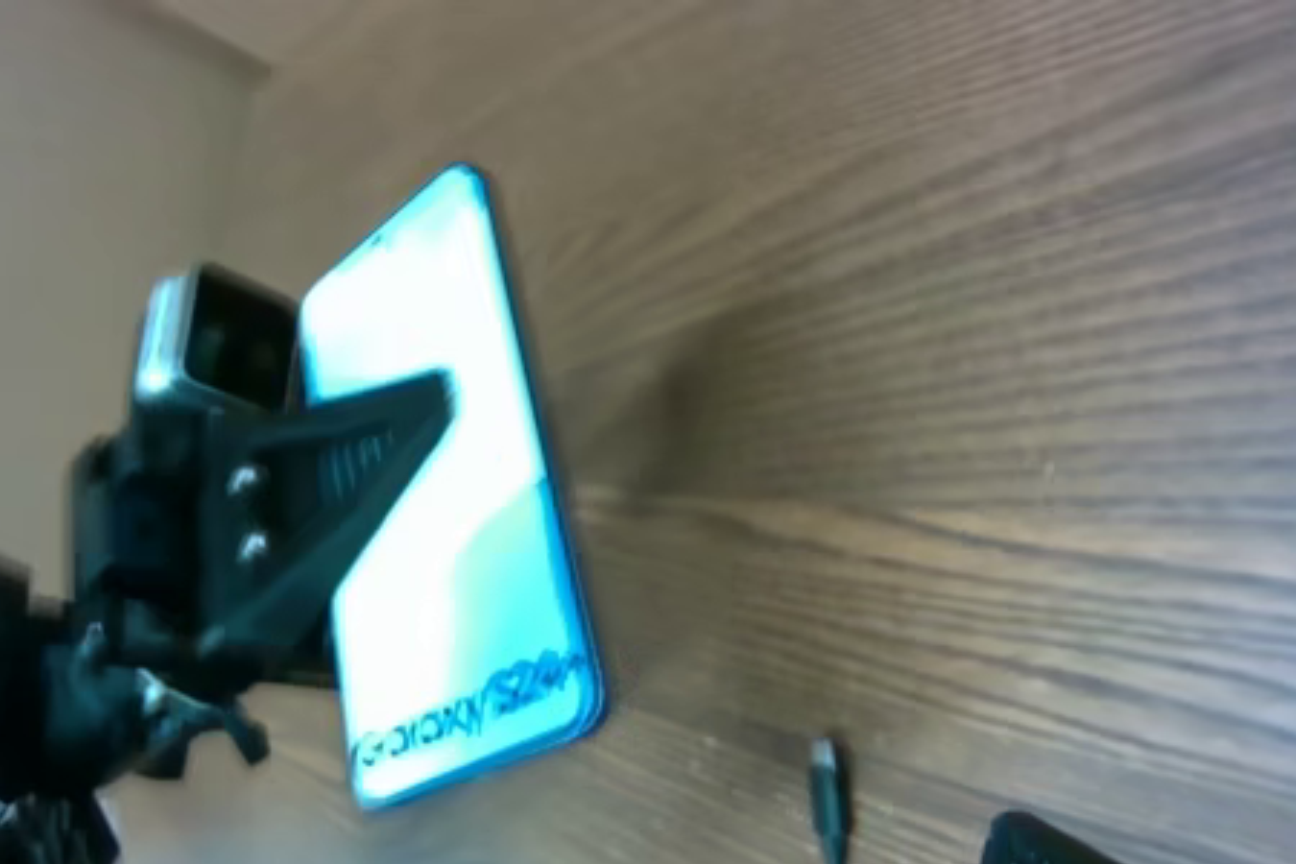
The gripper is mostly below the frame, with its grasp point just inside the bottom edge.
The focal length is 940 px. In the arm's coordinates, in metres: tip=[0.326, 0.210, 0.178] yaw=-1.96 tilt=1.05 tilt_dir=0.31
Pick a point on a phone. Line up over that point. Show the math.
Phone: pixel (468, 652)
Spot straight below the gripper: (1156, 830)
Error right in the image: about -0.091 m
Error up in the image: about 0.038 m
Image right, in the arm's axes = (cos(yaw), sin(yaw)) = (cos(-1.96), sin(-1.96)) = (-0.379, -0.925)
Image up, in the arm's axes = (-sin(yaw), cos(yaw)) = (0.925, -0.379)
Move = error right * image right + error up * image up = -0.091 * (-0.379, -0.925) + 0.038 * (0.925, -0.379) = (0.070, 0.070) m
Target = tip + move = (0.326, 0.210) + (0.070, 0.070) = (0.396, 0.280) m
Distance to move = sqrt(0.070^2 + 0.070^2) = 0.099 m
Lined up before moving (within 0.02 m)? 0.099 >= 0.02, so no
